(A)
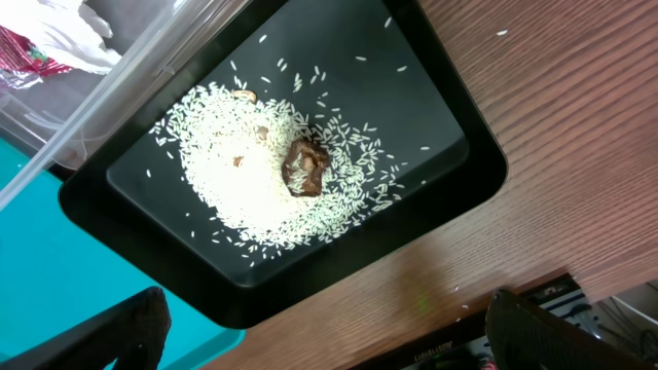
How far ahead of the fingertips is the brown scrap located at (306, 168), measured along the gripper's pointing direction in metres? In the gripper's forward direction, the gap from the tips to the brown scrap located at (306, 168) measures 0.146 m.
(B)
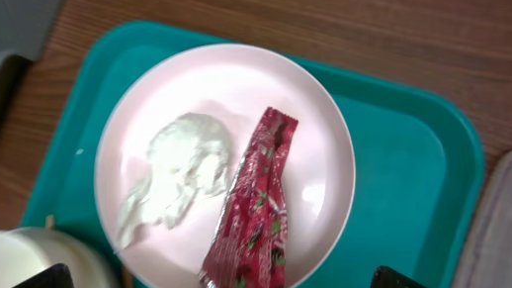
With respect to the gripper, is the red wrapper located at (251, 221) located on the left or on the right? Compared with the jaws, the red wrapper located at (251, 221) is off to the right.
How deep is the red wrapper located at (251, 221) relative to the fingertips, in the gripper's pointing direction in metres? Counting only the direction the gripper points, the red wrapper located at (251, 221) is ahead of the jaw tips by 0.105 m.
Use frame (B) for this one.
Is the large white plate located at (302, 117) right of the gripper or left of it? To reach the large white plate located at (302, 117), the hand has to go right.
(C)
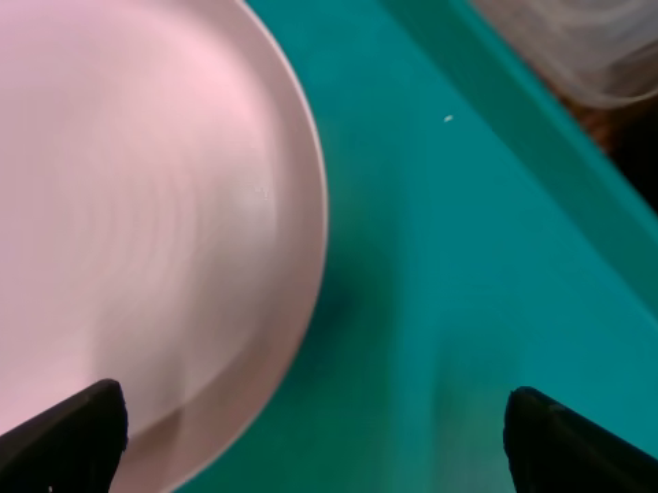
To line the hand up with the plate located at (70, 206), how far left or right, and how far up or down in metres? Lining the jaws up with the plate located at (70, 206) requires a translation of 0.083 m to the left and 0.019 m up.
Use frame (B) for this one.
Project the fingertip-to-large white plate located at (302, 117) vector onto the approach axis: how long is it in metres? The along-axis distance from the fingertips to the large white plate located at (302, 117) works out to 0.146 m.
